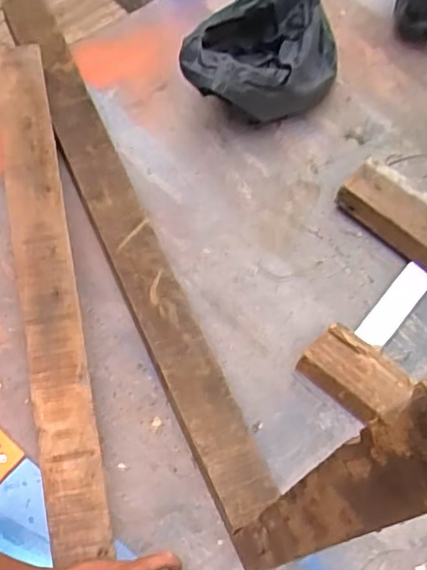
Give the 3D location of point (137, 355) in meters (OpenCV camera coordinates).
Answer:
(-0.083, 0.077, 0.634)

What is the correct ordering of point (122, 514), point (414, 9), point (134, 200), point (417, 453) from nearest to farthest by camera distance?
point (417, 453)
point (122, 514)
point (134, 200)
point (414, 9)

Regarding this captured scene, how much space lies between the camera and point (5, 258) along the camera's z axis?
698mm

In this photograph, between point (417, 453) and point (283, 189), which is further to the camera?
point (283, 189)

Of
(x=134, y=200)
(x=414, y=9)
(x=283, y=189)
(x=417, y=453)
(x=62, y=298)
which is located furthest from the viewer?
(x=414, y=9)

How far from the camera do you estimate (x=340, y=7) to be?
37.43 inches

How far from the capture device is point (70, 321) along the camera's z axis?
592 millimetres

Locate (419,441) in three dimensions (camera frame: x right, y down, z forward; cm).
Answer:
(6.3, 4.9, 18.5)

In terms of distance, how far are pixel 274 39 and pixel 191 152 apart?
16.6 centimetres

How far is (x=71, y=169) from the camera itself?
27.99 inches

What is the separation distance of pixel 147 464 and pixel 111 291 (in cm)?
20.6

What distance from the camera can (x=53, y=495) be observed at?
1.650ft

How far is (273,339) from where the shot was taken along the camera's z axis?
0.664m

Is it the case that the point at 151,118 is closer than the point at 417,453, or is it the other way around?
the point at 417,453

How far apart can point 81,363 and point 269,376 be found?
0.661 feet

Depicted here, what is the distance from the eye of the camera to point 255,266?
71.1 centimetres

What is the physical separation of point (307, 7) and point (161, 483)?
23.14 inches

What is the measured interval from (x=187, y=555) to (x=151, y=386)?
7.05 inches

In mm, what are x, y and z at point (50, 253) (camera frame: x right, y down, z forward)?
(-171, -31, 622)

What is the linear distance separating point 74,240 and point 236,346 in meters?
0.238

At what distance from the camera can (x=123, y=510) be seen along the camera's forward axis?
545mm

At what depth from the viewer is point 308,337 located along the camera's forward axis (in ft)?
2.187

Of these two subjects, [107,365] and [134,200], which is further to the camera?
[134,200]
